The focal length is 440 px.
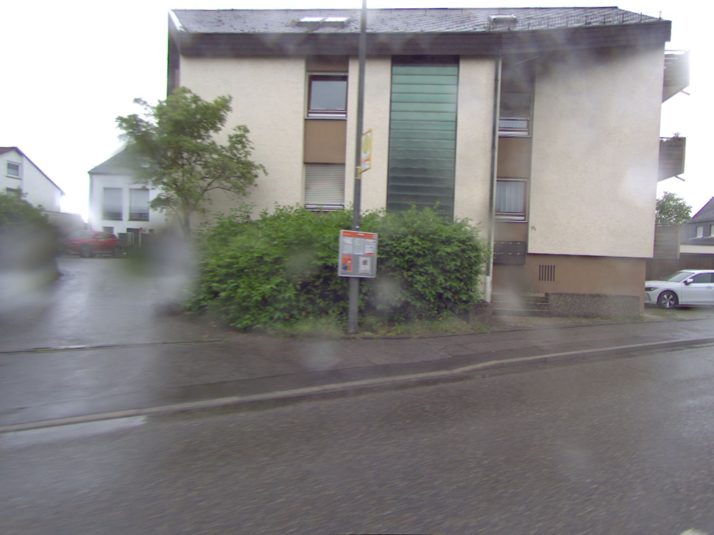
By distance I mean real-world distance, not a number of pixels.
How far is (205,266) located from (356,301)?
327 centimetres

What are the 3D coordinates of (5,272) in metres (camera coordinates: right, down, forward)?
(-8.18, 0.12, 10.85)

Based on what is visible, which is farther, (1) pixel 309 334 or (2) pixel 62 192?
(2) pixel 62 192

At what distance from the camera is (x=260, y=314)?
28.4 ft

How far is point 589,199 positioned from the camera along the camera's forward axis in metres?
13.7

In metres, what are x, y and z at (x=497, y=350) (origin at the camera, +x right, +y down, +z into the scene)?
(2.44, 1.39, 7.46)

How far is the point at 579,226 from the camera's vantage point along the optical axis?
45.0 feet

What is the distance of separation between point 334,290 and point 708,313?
42.0ft

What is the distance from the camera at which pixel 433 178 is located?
13.0m

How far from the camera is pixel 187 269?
406 inches

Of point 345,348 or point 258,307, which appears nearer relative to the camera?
point 345,348

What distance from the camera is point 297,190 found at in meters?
13.5

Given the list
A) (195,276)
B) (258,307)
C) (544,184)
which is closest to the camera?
(258,307)

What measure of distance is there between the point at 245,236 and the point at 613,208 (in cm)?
1132

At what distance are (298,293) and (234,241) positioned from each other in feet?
5.88

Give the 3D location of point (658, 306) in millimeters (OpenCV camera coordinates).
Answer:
(11323, 1383, 15720)

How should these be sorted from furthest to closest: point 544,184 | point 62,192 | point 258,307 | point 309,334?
point 62,192 → point 544,184 → point 258,307 → point 309,334

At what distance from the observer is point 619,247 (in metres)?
13.5

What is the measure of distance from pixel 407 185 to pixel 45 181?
4637cm

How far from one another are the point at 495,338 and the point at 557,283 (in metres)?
6.79

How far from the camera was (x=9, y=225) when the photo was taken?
11.4 metres

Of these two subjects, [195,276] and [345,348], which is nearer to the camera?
[345,348]

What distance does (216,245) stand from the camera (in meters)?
10.1
